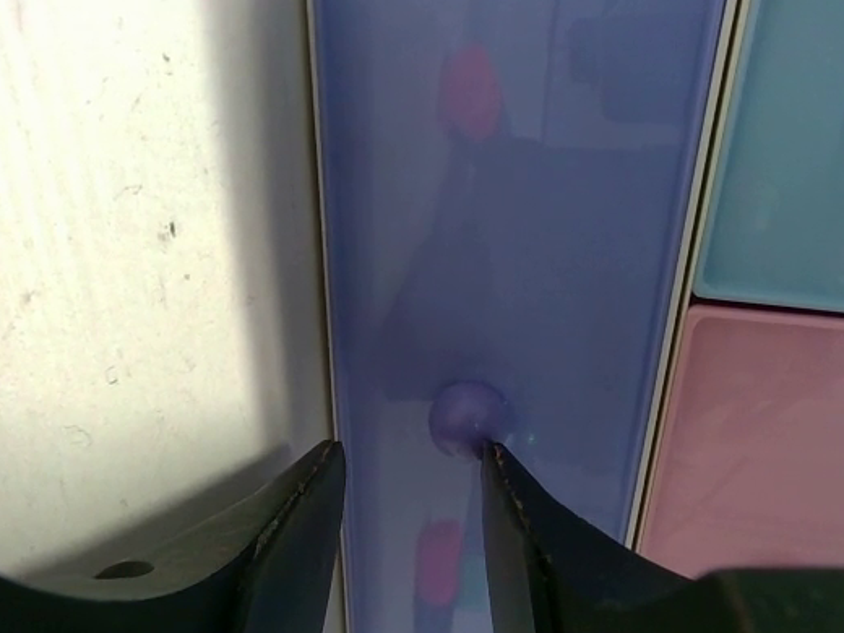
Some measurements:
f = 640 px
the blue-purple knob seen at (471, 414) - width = 1.8 centimetres.
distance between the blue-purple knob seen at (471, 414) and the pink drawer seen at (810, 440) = 7.1 centimetres.
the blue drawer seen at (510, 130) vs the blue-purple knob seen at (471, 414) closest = The blue drawer.
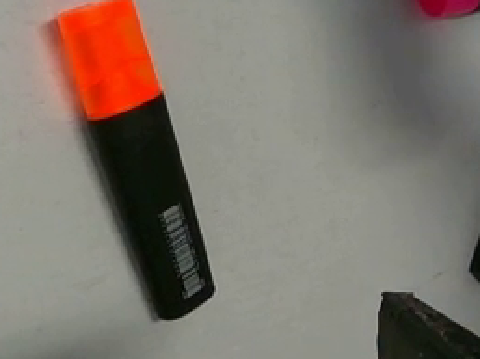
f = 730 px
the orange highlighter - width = 2.5 centimetres.
